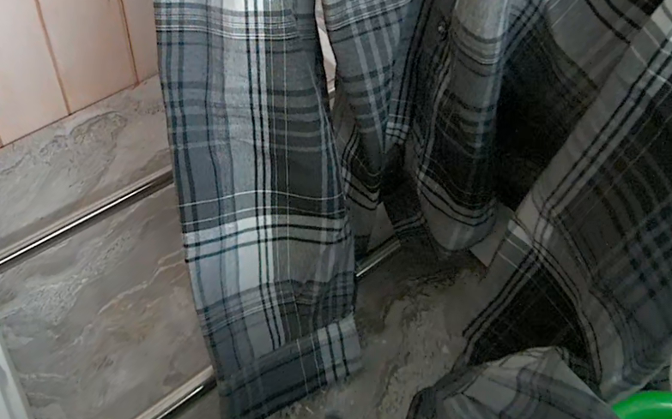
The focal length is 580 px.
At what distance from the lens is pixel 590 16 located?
0.285m

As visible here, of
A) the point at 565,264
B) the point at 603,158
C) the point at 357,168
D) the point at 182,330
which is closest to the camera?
the point at 603,158

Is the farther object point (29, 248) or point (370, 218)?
point (29, 248)

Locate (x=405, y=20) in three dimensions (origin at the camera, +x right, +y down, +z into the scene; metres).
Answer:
(0.039, -0.104, 0.329)

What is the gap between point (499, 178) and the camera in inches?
15.38

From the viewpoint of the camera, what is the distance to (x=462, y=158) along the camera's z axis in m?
0.364

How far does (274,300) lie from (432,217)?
0.424ft

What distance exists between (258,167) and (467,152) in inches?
5.02

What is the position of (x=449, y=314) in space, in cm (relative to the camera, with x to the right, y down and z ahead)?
(8.4, 7.2, 47.1)

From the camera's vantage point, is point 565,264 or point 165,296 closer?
point 565,264

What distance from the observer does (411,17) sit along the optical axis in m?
0.329

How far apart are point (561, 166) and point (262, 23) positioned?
171 millimetres

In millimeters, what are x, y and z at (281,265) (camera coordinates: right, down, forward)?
(-37, 31, 371)

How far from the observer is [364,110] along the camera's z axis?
0.335 meters

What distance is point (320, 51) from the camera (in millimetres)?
325

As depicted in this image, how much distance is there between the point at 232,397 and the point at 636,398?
23.4cm

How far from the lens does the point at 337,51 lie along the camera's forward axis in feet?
1.046

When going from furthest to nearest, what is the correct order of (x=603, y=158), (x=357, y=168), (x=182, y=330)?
1. (x=182, y=330)
2. (x=357, y=168)
3. (x=603, y=158)

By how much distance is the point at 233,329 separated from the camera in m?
0.364

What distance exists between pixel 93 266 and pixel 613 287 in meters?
0.358

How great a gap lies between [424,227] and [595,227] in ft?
0.517

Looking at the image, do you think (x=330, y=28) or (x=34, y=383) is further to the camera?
(x=34, y=383)

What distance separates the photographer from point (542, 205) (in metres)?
0.335
